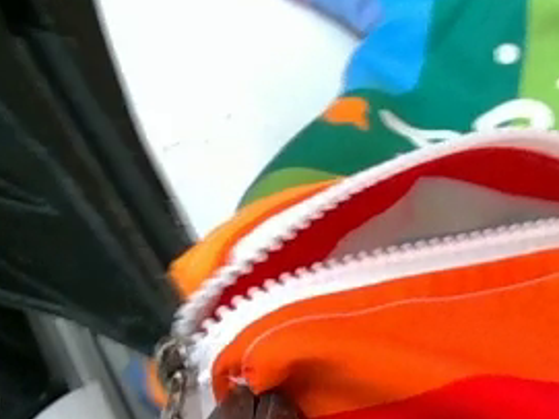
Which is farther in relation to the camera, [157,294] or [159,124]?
[159,124]

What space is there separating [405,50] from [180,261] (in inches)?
7.58

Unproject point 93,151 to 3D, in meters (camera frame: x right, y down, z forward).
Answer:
(-0.038, -0.012, 0.169)

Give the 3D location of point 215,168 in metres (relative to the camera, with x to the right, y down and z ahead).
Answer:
(-0.030, -0.018, 0.383)

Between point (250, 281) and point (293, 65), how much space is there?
0.24 metres

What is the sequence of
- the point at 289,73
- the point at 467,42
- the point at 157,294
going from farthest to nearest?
the point at 289,73 → the point at 467,42 → the point at 157,294

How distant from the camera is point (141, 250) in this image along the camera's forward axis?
162 millimetres

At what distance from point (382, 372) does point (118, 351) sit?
22.7 cm

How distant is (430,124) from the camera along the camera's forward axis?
298 millimetres

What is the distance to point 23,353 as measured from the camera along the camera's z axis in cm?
38.1

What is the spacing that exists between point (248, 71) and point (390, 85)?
0.342ft

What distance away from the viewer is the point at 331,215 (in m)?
0.17

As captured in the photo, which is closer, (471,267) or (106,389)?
(471,267)

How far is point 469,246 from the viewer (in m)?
0.18

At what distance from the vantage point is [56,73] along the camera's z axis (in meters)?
0.17

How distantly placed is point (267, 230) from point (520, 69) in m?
0.17

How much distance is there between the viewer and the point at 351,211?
16.9 centimetres

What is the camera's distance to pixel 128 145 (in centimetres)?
17.1

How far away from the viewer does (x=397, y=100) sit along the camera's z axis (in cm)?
31.0

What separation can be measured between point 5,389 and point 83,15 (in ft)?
0.82

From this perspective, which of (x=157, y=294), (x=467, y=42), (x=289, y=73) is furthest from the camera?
(x=289, y=73)

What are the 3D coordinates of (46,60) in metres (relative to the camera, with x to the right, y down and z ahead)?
(-0.048, -0.030, 0.171)

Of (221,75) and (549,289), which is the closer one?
(549,289)
